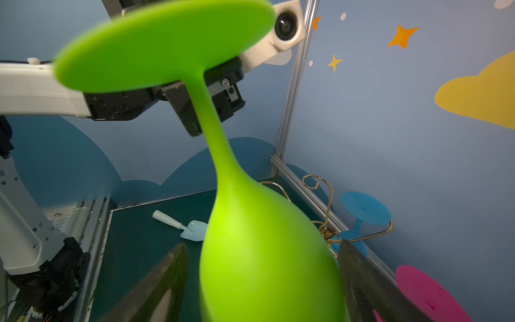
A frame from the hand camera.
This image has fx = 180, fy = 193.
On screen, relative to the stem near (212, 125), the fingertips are lower.
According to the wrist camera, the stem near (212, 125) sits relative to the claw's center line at 5.9 cm up.
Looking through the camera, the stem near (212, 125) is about 8.1 cm away.
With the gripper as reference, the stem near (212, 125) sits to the left.
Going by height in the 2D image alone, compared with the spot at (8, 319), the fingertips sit higher.
